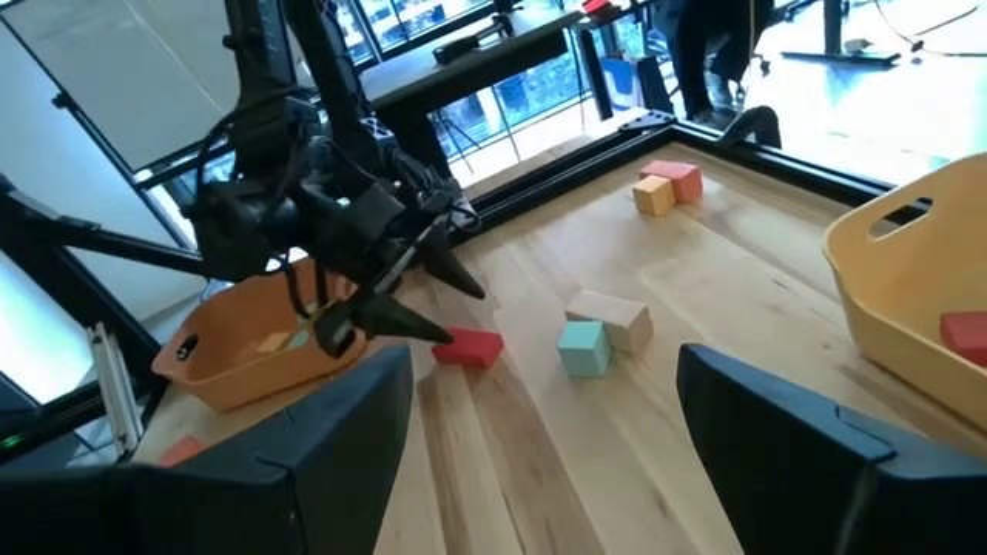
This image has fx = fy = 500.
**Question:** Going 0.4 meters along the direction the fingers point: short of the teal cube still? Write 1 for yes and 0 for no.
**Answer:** 0

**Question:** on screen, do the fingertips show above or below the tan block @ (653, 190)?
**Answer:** In the shot, the fingertips are below the tan block @ (653, 190).

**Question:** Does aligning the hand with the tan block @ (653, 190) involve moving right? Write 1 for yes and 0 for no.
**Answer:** 1

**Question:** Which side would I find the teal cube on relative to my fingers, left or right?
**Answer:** I'm going with right.

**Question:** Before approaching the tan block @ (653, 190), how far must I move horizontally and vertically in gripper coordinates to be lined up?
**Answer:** The gripper should go 0.142 meters right and 0.041 meters down.

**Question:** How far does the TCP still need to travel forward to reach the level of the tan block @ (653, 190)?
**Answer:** 0.418 meters or so.

